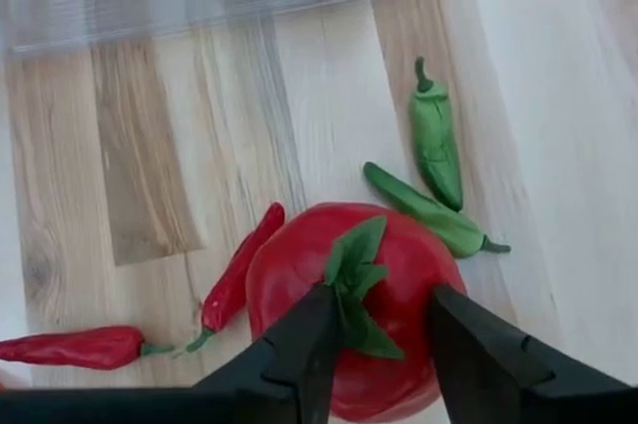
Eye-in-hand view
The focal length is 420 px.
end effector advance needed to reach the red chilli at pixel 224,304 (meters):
0.041
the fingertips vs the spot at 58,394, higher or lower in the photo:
higher
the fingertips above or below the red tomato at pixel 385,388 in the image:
above
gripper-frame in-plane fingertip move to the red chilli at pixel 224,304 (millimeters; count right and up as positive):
[-54, -25]
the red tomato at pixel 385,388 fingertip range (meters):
0.021
